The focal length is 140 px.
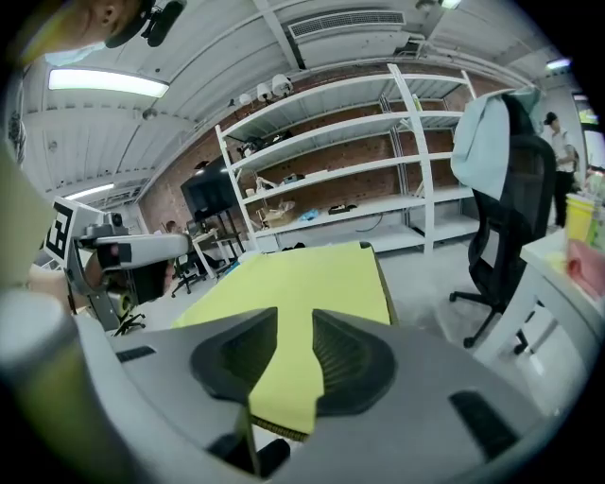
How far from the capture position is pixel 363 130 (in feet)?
4.08

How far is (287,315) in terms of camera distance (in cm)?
34.5

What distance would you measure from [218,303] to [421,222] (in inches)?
89.22

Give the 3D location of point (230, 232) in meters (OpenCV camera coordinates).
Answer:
(-1.171, -0.179, 2.490)

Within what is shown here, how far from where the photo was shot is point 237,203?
1831 mm

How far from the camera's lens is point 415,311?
77.0 cm

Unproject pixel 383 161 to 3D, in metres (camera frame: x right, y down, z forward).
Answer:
(0.790, -0.715, 1.045)

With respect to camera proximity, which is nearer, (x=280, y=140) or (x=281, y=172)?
(x=280, y=140)

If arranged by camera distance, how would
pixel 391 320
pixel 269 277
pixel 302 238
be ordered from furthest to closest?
pixel 302 238 → pixel 269 277 → pixel 391 320

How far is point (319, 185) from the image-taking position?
6.156ft

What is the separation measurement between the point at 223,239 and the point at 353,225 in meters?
1.90

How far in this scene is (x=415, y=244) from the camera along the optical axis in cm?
125.1

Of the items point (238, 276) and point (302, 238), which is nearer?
point (238, 276)

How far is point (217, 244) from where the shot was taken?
8.619ft

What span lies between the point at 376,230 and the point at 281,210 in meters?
1.27

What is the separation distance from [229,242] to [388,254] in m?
2.34

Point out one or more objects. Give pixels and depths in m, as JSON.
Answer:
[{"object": "cloth", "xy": [312, 283], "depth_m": 0.443}]

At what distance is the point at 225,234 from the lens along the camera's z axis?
2.23 metres
